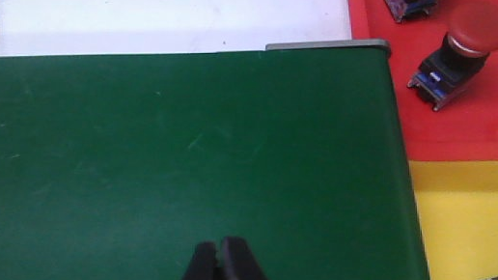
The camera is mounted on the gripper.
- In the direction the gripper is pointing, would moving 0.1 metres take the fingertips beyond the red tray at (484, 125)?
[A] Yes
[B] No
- [B] No
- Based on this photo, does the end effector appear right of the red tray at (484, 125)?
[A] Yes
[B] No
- [B] No
